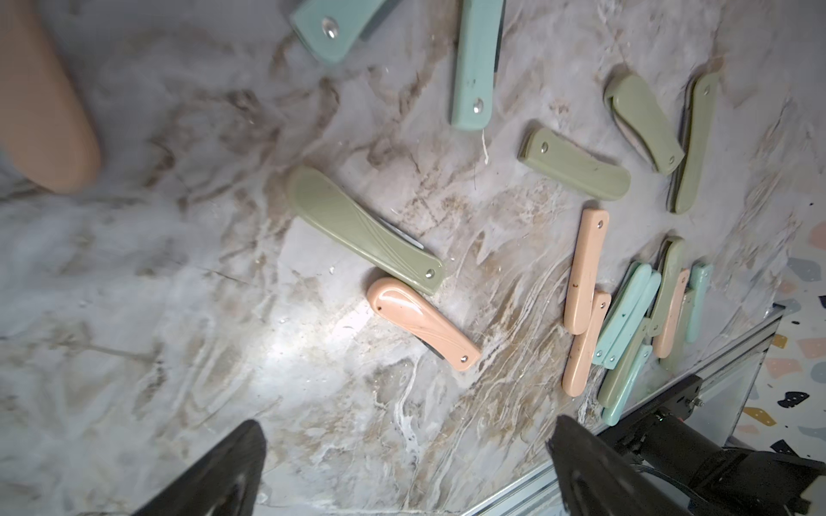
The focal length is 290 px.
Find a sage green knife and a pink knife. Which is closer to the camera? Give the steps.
Sage green knife: at (358, 228), depth ≈ 14.6 cm
Pink knife: at (420, 329), depth ≈ 17.9 cm
Comparison: 14.6 < 17.9
Answer: sage green knife
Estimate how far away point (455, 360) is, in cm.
20.2
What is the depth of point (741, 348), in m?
0.424
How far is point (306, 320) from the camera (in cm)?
16.2
